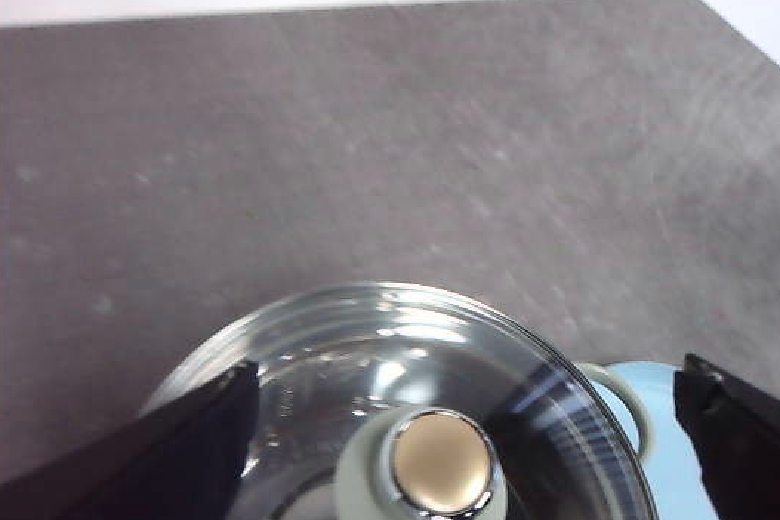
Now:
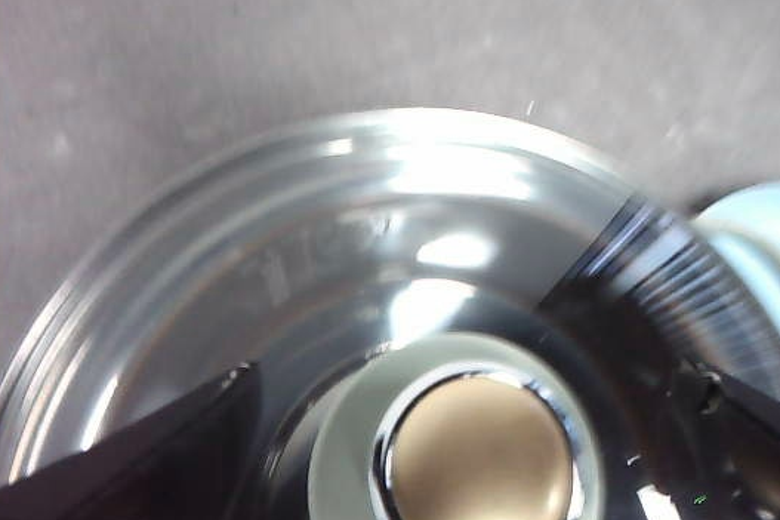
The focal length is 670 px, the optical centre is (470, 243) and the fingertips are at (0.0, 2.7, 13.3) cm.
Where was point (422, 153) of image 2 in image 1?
[400, 310]
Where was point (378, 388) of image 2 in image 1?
[382, 428]
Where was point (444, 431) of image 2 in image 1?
[424, 439]
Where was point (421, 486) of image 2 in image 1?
[408, 465]
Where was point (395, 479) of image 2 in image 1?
[396, 459]
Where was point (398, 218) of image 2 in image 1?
[380, 354]
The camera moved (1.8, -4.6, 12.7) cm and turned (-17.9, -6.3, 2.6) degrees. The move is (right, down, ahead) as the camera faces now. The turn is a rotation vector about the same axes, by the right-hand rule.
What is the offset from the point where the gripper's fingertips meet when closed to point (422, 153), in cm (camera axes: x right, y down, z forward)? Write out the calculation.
Match in image 1: (400, 310)
Lens distortion: small
Without the rotation = (400, 310) rotated by (17.9, 6.3, -2.6) degrees = (472, 100)
Parallax in y = 100 − 153 = -53 px
Pixels from centre = 100 − 243 = -143 px
Depth = (focal length × move down − pixels from centre × move ahead) / parallax = (670 × (-4.6) − (-143) × 12.7) / (-53) = (-3082 − (-1816.1)) / (-53) = -1265.9 / (-53) = 23.9 cm
Right of the camera = (x − centre x) × depth / focal length = (422 − 470) × 23.9 / 670 = -1.7 cm
Down from the camera = (y − centre y) × depth / focal length = (153 − 243) × 23.9 / 670 = -3.2 cm
From the fingertips = (right, down, depth) − fingertips = (-1.7, -3.2, 23.9) − (0.0, 2.7, 13.3) = (-1.7, -5.9, 10.6) cm
Would the fingertips close on that exact spot? no
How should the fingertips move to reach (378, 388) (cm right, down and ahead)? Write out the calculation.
Match in image 1: (382, 428)
Lens distortion: small
Without the rotation = (382, 428) rotated by (17.9, 6.3, -2.6) degrees = (462, 215)
Parallax in y = 215 − 388 = -173 px
Pixels from centre = 215 − 243 = -28 px
Depth = (focal length × move down − pixels from centre × move ahead) / parallax = (670 × (-4.6) − (-28) × 12.7) / (-173) = (-3082 − (-355.6)) / (-173) = -2726.4 / (-173) = 15.8 cm
Right of the camera = (x − centre x) × depth / focal length = (378 − 470) × 15.8 / 670 = -2.2 cm
Down from the camera = (y − centre y) × depth / focal length = (388 − 243) × 15.8 / 670 = 3.4 cm
From the fingertips = (right, down, depth) − fingertips = (-2.2, 3.4, 15.8) − (0.0, 2.7, 13.3) = (-2.2, 0.7, 2.5) cm
Would the fingertips close on that exact spot? no
